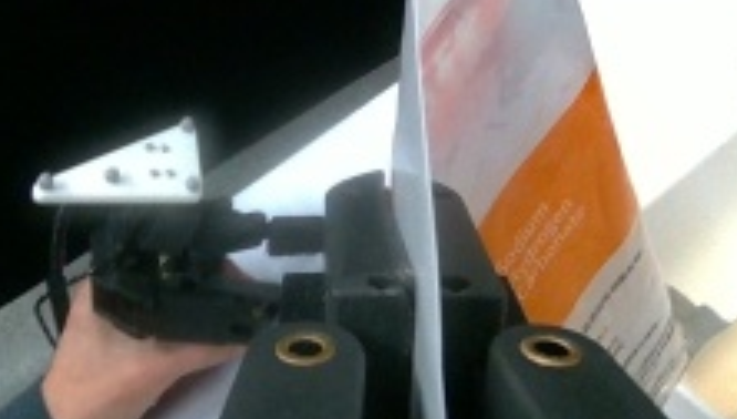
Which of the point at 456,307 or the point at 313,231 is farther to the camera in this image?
the point at 313,231

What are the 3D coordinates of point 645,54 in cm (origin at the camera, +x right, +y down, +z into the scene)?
(17.7, -10.0, 47.7)

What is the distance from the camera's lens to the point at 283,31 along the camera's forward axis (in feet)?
4.38

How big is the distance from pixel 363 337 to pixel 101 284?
0.916ft

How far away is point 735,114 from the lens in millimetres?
417

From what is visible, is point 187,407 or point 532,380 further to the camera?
point 187,407

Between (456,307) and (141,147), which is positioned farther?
(141,147)

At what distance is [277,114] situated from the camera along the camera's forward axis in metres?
1.42

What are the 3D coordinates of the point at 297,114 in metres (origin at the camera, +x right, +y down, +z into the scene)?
(-0.146, -0.190, 1.444)

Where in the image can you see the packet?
[516,157]

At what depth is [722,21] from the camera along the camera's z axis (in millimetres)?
471

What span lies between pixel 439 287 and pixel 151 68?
125.2 cm

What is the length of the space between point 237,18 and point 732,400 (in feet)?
3.75

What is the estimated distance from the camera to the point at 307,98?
1.44m

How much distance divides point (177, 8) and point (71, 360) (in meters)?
0.96

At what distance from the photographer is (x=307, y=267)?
1.470 ft

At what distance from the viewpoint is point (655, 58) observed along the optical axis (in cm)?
47.2

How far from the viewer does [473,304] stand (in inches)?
3.16
